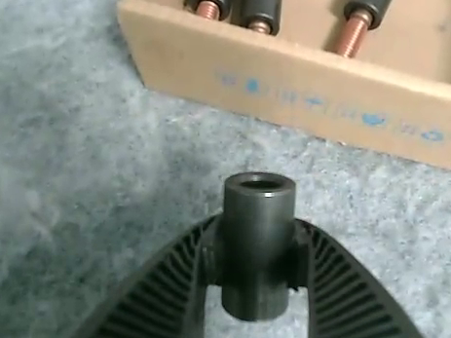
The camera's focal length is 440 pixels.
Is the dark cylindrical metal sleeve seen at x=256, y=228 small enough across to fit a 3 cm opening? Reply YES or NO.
YES

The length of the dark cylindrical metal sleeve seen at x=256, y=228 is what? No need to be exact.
4 cm, roughly.

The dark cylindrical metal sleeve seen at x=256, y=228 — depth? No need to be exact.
About 11 cm from the camera.

